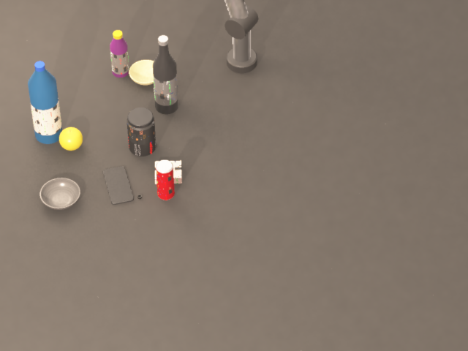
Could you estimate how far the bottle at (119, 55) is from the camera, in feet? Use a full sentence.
The camera depth at the bottle at (119, 55) is 18.0 feet.

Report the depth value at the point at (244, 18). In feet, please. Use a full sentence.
From the lens, the point at (244, 18) is about 17.8 feet away.

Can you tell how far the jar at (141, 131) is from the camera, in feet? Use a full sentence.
The camera is separated from the jar at (141, 131) by 17.2 feet.

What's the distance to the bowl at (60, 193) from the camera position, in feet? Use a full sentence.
From the viewpoint of this photo, the bowl at (60, 193) is 17.1 feet away.

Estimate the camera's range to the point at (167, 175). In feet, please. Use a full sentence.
The point at (167, 175) sits 16.8 feet from the camera.

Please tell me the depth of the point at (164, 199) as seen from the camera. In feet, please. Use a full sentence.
The distance between the camera and the point at (164, 199) comes out to 17.1 feet.

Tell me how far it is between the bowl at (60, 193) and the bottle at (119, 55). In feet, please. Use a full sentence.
Measured in 3D, the distance from the bowl at (60, 193) to the bottle at (119, 55) is 1.8 feet.

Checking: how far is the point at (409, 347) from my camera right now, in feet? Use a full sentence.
The point at (409, 347) lies at roughly 15.9 feet from the camera.

